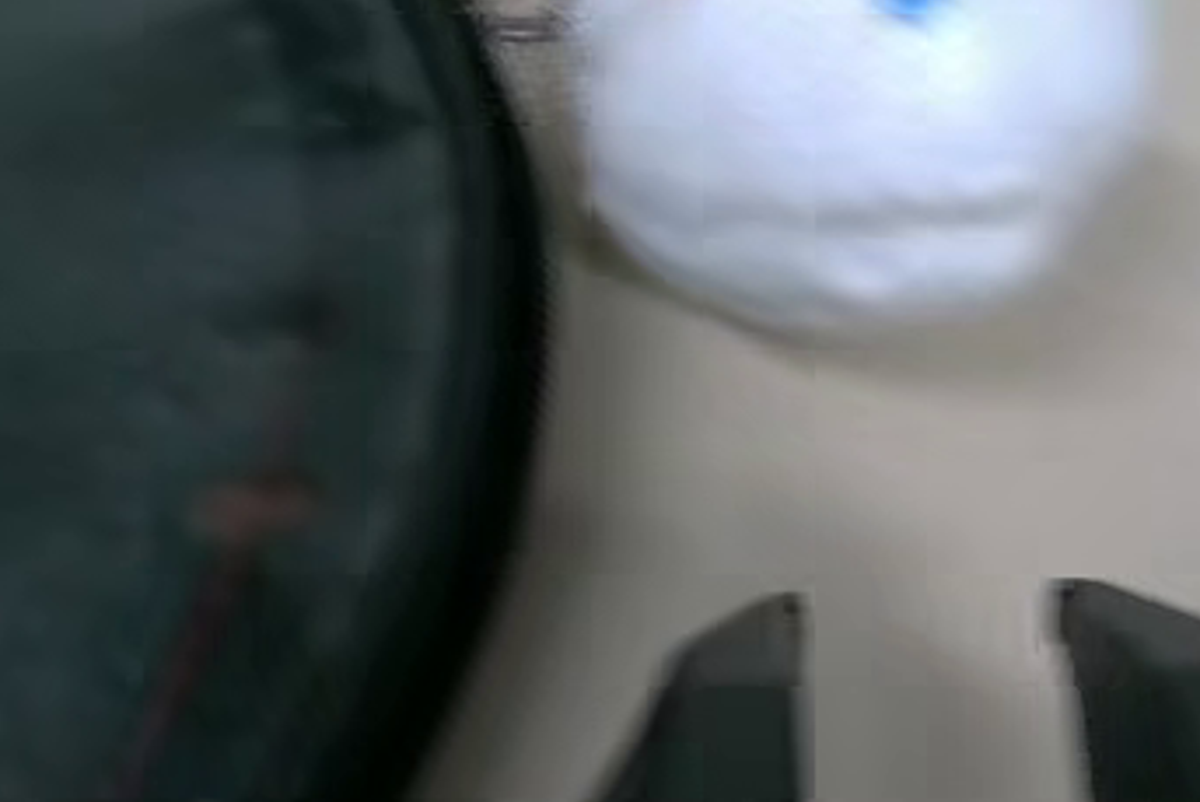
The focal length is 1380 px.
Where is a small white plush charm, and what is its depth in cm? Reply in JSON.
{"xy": [865, 54], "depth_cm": 14.1}
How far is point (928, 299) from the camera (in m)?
0.15
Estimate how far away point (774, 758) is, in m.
0.07
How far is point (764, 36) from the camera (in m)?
0.14
